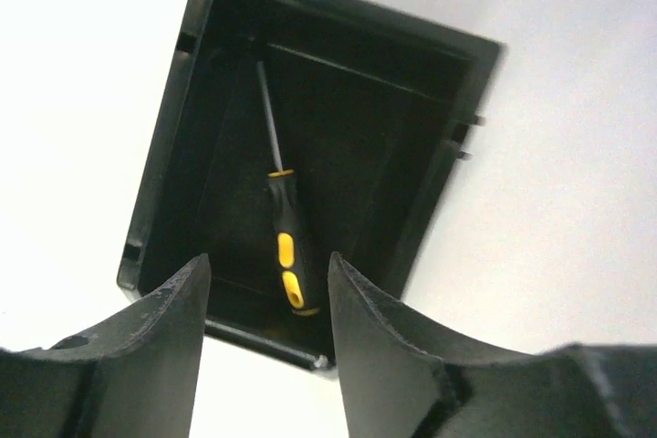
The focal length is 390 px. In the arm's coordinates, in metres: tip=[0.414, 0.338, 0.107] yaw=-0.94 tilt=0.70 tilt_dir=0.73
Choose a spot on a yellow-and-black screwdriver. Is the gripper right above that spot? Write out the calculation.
Yellow-and-black screwdriver: at (287, 247)
Where the gripper would land: (281, 222)
Offset right in the picture ≈ 0.004 m
Offset up in the picture ≈ -0.014 m
Picture right, in the arm's axes = (cos(yaw), sin(yaw)) = (cos(-0.94), sin(-0.94)) = (0.590, -0.808)
Picture up, in the arm's axes = (-sin(yaw), cos(yaw)) = (0.808, 0.590)
Move = offset right * picture right + offset up * picture up = 0.004 * (0.590, -0.808) + (-0.014) * (0.808, 0.590) = (-0.009, -0.011) m
New position = tip + move = (0.414, 0.338) + (-0.009, -0.011) = (0.405, 0.327) m
Distance to move = sqrt((-0.009)^2 + (-0.011)^2) = 0.014 m
Lined up (within 0.02 m)? 0.014 < 0.02, so yes
